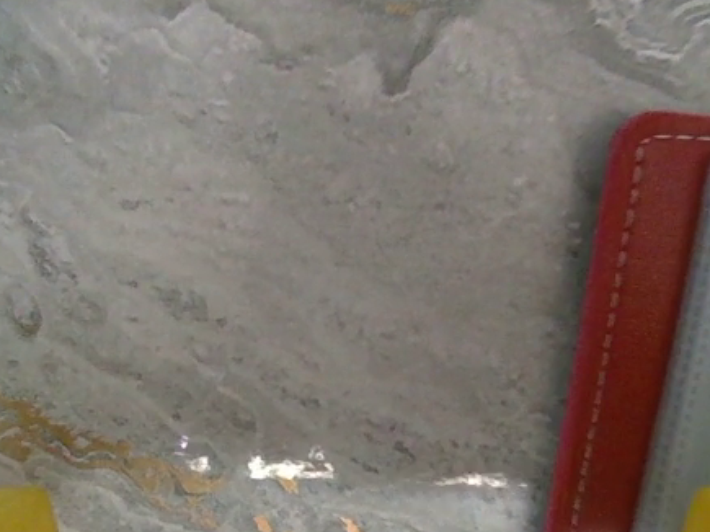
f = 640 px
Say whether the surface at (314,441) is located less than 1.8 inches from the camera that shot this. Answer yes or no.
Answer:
No
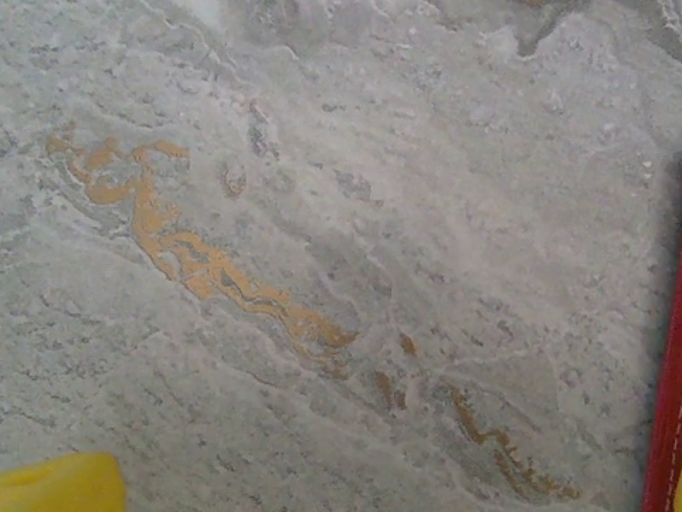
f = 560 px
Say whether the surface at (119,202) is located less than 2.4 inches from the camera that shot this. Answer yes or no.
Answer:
No
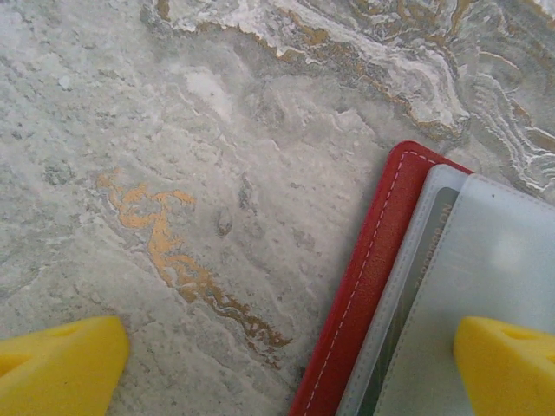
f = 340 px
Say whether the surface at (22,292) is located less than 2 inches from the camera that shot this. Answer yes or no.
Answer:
No
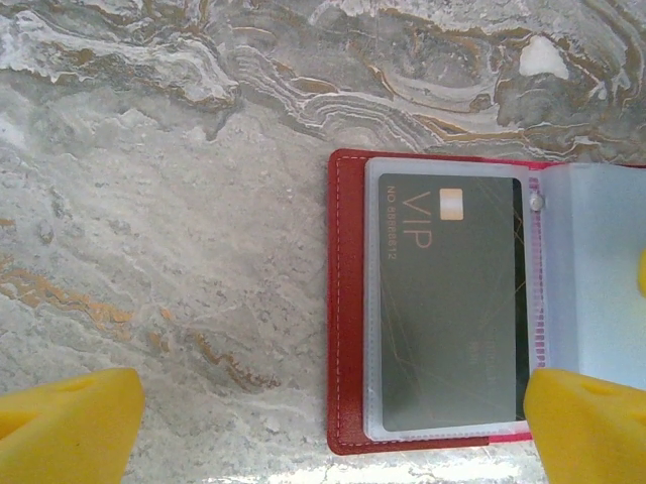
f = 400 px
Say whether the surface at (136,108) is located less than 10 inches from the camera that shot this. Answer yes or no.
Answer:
Yes
